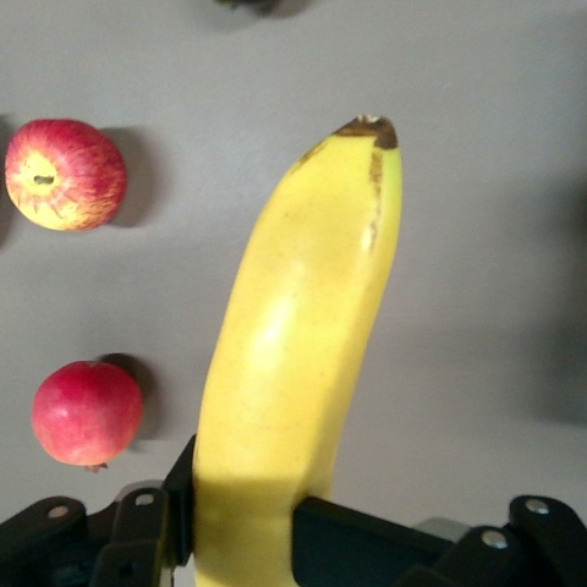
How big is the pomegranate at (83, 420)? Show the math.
Actual size ≈ 7.5 cm
Edges: (69, 463), (103, 362)
Apparent size = √((103 − 69)² + (463 − 362)²) = 107 px
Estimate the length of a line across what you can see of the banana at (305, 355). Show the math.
Actual size ≈ 3.8 cm
Edges: (221, 333), (359, 370)
Apparent size = √((359 − 221)² + (370 − 333)²) = 143 px
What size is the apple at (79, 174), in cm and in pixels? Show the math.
Actual size ≈ 7.5 cm
Edges: (5, 174), (126, 174)
Apparent size = 126 − 5 = 121 px
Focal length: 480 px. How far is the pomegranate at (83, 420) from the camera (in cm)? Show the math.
Depth = focal length × actual size ÷ apparent size = 480 × 7.5 ÷ 107 = 33.6 cm
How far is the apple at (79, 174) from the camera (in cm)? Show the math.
Depth = focal length × actual size ÷ apparent size = 480 × 7.5 ÷ 121 = 29.8 cm
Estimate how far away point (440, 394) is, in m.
0.33
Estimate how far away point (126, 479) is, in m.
0.42
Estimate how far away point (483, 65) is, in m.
0.28
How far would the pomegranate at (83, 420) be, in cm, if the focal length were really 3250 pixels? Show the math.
Depth = focal length × actual size ÷ apparent size = 3250 × 7.5 ÷ 107 = 227.8 cm
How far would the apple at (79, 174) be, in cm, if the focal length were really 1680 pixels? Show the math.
Depth = focal length × actual size ÷ apparent size = 1680 × 7.5 ÷ 121 = 104.1 cm
